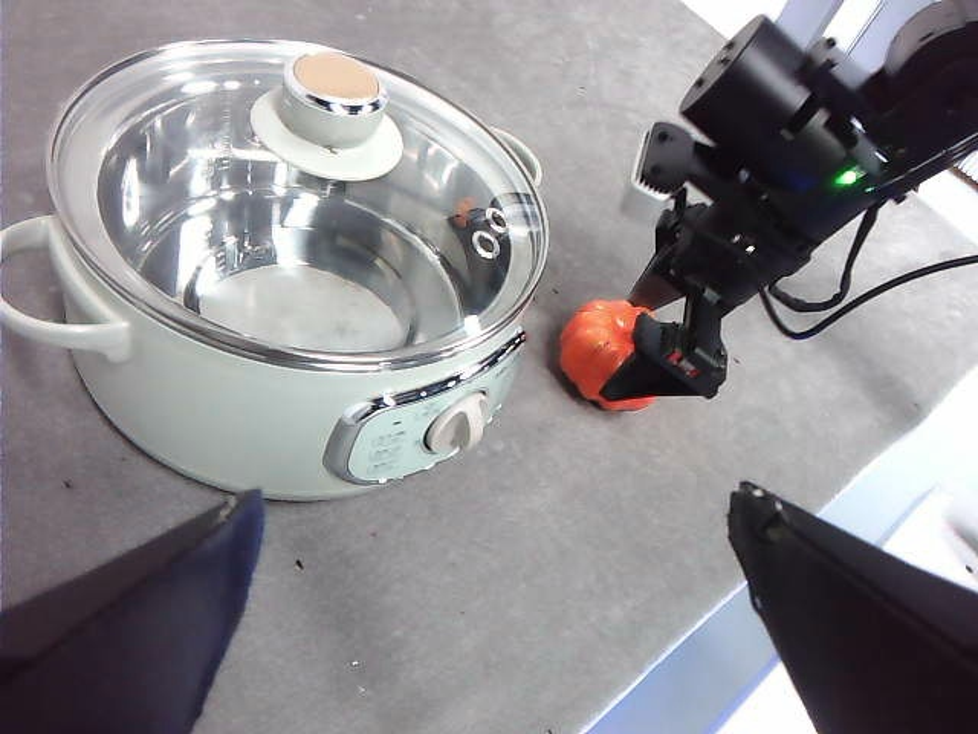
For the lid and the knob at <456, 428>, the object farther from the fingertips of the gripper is the lid.
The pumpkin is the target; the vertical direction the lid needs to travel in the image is down.
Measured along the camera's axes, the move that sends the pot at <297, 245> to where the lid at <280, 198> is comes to 0.002m to the left, 0.026m up and 0.028m back.
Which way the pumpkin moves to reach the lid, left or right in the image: left.
